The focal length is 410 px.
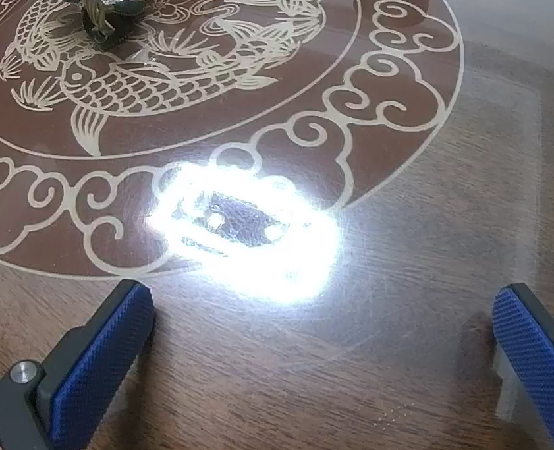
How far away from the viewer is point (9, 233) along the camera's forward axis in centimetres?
13.9

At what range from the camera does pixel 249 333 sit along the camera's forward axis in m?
0.12

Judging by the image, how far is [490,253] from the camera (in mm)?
127

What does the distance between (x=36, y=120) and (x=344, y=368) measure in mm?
173

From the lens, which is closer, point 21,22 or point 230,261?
point 230,261

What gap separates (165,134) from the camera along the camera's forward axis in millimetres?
159

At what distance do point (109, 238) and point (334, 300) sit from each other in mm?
80

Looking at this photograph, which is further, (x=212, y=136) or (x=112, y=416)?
(x=212, y=136)

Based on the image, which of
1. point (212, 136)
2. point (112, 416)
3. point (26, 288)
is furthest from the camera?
point (212, 136)

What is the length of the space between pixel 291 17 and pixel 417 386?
18.5 cm

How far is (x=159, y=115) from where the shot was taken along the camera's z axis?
0.17 meters

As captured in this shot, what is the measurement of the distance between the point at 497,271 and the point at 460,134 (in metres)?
0.06

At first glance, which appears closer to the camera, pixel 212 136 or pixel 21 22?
pixel 212 136

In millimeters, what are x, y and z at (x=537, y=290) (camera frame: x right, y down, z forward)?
(88, 26, 118)

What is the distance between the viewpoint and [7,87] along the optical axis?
0.603 ft

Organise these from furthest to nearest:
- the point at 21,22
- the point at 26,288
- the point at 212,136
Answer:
the point at 21,22 > the point at 212,136 > the point at 26,288

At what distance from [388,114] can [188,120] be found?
84 mm

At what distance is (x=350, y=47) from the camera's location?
0.18 meters

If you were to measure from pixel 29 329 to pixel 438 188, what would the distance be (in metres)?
0.16

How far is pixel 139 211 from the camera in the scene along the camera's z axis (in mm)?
142

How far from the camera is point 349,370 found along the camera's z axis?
11.2 cm

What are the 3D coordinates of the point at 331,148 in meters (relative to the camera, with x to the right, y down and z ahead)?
(0.021, -0.029, 0.152)

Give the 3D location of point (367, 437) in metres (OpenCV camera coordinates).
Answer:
(0.024, 0.061, 0.102)
